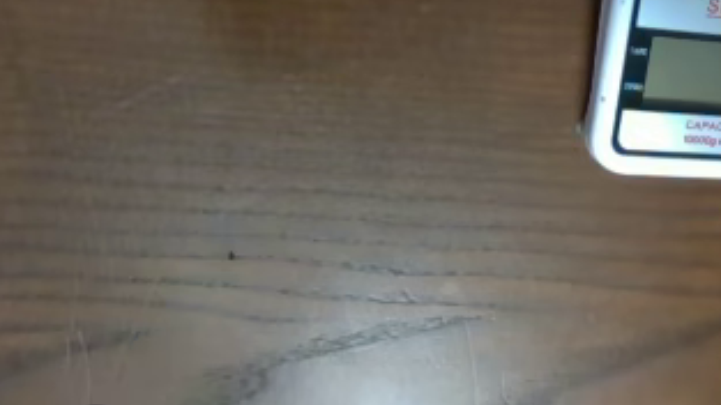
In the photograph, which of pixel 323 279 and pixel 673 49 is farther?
pixel 323 279

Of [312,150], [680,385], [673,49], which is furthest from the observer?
[680,385]

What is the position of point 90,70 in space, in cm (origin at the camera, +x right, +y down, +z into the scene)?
(-7.2, -3.7, 22.3)

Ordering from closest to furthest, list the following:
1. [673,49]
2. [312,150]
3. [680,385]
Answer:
[673,49]
[312,150]
[680,385]

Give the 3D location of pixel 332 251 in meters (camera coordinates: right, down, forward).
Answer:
(-0.007, 0.015, 0.237)

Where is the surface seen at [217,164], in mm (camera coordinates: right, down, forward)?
(-40, -11, 230)

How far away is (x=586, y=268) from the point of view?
24.1cm

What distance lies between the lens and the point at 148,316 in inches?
9.46

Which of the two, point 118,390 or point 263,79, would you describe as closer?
point 263,79

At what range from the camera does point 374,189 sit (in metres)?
0.233

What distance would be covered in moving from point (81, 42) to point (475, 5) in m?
0.110

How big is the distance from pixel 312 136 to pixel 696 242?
132 mm

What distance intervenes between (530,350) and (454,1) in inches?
4.60

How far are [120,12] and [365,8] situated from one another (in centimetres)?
6.6

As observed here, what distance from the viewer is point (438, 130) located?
22.9 cm

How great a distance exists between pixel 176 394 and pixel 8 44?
0.367 feet

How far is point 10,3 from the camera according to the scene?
0.218 metres

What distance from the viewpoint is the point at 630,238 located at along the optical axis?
239 millimetres

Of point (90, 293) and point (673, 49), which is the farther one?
point (90, 293)

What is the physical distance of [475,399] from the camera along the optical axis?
9.87 inches

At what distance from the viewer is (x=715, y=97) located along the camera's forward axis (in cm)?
21.1

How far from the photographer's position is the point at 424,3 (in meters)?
0.220

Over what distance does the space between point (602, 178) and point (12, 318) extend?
0.182 m
